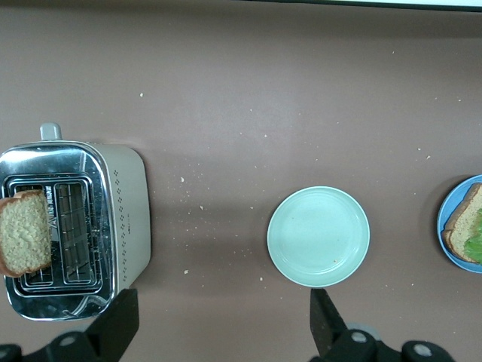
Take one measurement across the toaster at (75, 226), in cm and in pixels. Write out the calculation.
Physical size ≈ 24.5 cm
Opposite edges: (72, 141), (80, 318)
Size in the image = √((80 − 72)² + (318 − 141)²) = 177 px
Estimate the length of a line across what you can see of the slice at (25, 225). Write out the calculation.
Physical size ≈ 10.5 cm
Opposite edges: (25, 191), (25, 272)
Size in the image = 272 − 191 = 81 px
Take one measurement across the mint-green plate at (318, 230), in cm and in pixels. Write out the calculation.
Physical size ≈ 19.8 cm
Opposite edges: (267, 237), (369, 237)
Size in the image = 369 − 267 = 102 px
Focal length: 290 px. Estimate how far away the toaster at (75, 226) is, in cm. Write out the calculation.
Depth = focal length × physical size / size in the image = 290 × 24.5 / 177 = 40.1 cm
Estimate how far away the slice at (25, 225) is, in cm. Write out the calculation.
Depth = focal length × physical size / size in the image = 290 × 10.5 / 81 = 37.6 cm
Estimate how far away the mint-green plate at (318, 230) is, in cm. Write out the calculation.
Depth = focal length × physical size / size in the image = 290 × 19.8 / 102 = 56.3 cm
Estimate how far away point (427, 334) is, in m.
0.606
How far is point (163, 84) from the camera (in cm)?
54.9
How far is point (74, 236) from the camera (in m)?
0.415
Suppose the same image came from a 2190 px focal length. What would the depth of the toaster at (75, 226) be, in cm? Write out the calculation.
Depth = focal length × physical size / size in the image = 2190 × 24.5 / 177 = 303.1 cm
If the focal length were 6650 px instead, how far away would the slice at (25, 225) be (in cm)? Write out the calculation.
Depth = focal length × physical size / size in the image = 6650 × 10.5 / 81 = 862.0 cm
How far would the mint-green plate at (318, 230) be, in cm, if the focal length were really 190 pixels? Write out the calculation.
Depth = focal length × physical size / size in the image = 190 × 19.8 / 102 = 36.9 cm
